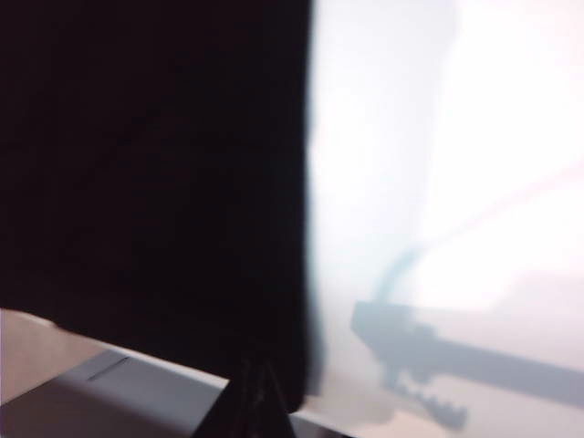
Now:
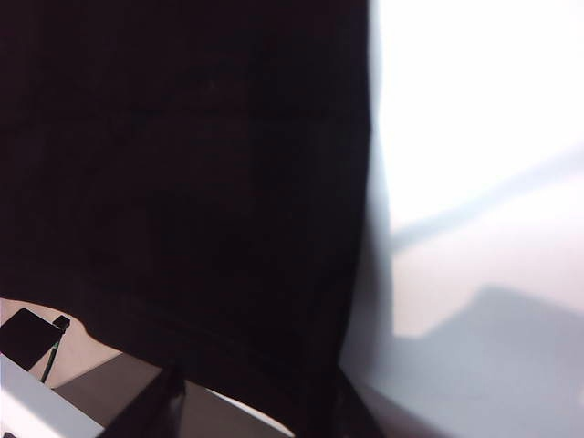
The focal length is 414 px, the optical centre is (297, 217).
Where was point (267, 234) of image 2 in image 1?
[240, 227]
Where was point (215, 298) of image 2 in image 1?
[193, 281]
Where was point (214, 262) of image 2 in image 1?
[195, 251]
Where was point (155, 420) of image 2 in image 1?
on the gripper
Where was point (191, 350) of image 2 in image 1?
[168, 328]
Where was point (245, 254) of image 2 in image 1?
[221, 243]
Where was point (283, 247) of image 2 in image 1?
[252, 236]
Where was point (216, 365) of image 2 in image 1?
[190, 338]
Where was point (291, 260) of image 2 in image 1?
[258, 245]
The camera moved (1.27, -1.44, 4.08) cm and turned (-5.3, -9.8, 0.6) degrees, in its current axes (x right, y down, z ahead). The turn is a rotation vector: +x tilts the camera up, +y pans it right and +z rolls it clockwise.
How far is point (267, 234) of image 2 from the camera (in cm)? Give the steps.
Same point in image 1: (240, 227)
Lens distortion: small
Corrected for the turn = (240, 227) rotated by (5.3, 9.8, -0.6) degrees = (311, 189)
Parallax in y = 189 − 234 = -45 px
Pixels from centre = 189 − 217 = -28 px
Depth = (focal length × move down − pixels from centre × move ahead) / parallax = (414 × (-1.44) − (-28) × 4.08) / (-45) = (-596.16 − (-114.24)) / (-45) = -481.92 / (-45) = 10.7 cm
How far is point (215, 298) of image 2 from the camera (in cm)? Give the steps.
Same point in image 1: (193, 281)
Lens distortion: small
Corrected for the turn = (193, 281) rotated by (5.3, 9.8, -0.6) degrees = (267, 242)
Parallax in y = 242 − 298 = -56 px
Pixels from centre = 242 − 217 = 25 px
Depth = (focal length × move down − pixels from centre × move ahead) / parallax = (414 × (-1.44) − 25 × 4.08) / (-56) = (-596.16 − 102) / (-56) = -698.16 / (-56) = 12.5 cm
